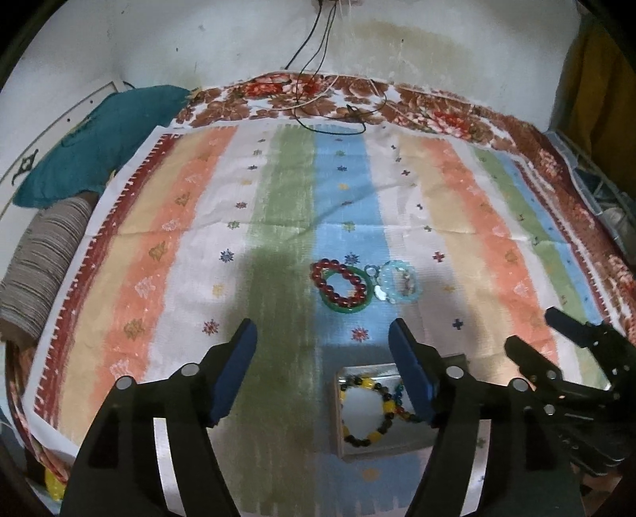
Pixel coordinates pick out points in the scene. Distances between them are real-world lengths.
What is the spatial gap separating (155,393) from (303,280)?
275 mm

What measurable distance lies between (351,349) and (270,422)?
5.12 inches

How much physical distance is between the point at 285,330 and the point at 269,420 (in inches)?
4.39

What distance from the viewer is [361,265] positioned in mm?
354

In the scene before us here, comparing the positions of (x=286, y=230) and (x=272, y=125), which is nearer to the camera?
(x=286, y=230)

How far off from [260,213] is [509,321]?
1.492 ft

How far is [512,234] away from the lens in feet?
1.37

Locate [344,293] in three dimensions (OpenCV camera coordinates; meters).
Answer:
(0.029, 0.042, 0.326)

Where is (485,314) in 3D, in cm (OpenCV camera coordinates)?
(25.0, 8.0, 30.8)

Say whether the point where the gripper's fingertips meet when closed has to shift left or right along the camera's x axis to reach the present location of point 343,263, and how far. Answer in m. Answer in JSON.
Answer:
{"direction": "right", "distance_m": 0.031}

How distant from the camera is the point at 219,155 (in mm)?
503

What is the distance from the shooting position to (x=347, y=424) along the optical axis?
22.5cm

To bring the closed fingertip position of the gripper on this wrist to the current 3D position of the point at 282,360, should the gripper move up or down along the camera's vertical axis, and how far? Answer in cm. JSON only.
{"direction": "down", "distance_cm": 7.8}

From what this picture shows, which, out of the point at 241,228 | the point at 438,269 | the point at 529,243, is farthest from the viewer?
the point at 529,243

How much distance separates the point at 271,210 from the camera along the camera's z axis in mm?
405

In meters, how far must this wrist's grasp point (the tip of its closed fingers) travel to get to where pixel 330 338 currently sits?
0.17

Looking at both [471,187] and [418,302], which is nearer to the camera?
[418,302]

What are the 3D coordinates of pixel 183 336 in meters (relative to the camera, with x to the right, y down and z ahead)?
(-0.178, 0.094, 0.266)

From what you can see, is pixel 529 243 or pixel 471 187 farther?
pixel 471 187

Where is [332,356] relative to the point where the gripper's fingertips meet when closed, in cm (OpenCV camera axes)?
(1.2, 7.6, 14.4)

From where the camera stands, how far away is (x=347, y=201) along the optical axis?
432 millimetres

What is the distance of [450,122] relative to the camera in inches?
26.79

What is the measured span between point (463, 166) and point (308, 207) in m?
0.47

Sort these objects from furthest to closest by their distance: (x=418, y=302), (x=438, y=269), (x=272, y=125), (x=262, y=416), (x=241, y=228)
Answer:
(x=272, y=125) → (x=241, y=228) → (x=438, y=269) → (x=418, y=302) → (x=262, y=416)

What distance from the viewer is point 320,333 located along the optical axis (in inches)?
11.41

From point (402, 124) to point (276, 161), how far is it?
0.45 meters

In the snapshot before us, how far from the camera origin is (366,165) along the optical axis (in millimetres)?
501
